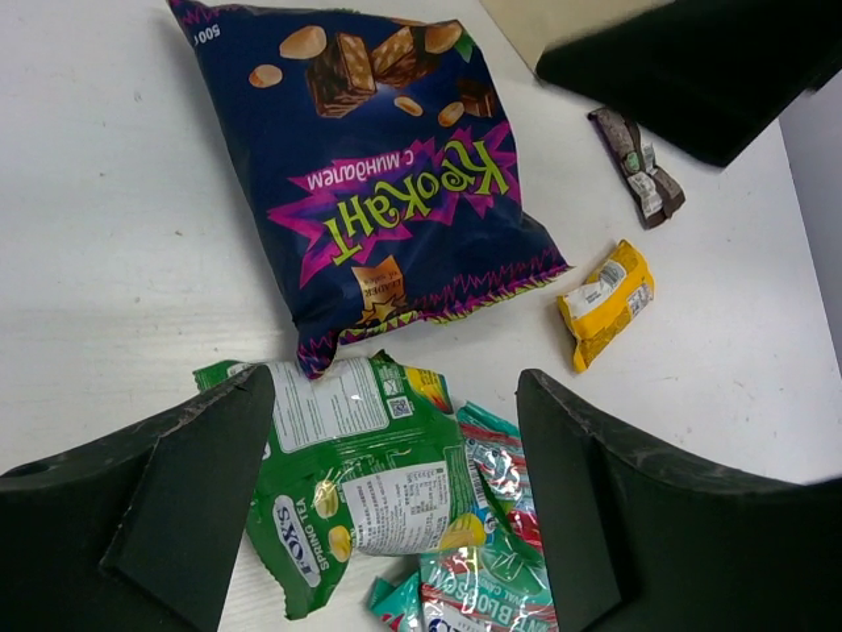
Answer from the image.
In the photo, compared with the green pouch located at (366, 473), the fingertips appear higher.
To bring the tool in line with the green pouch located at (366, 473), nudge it left.
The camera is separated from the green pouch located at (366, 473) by 25.3 cm.
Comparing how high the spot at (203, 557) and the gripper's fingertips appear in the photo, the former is lower.
